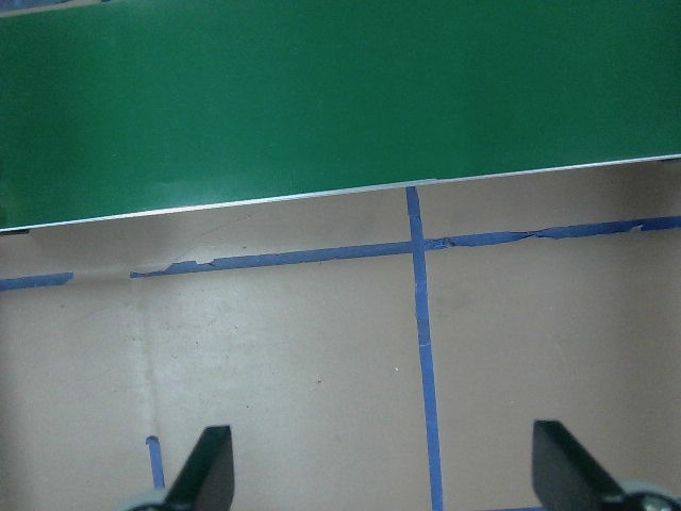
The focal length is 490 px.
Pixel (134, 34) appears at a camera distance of 13 inches.
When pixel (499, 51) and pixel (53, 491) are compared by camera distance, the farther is pixel (53, 491).
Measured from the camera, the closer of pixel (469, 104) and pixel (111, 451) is pixel (469, 104).
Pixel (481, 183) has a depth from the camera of 16 inches.
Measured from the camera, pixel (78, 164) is 14 inches away.
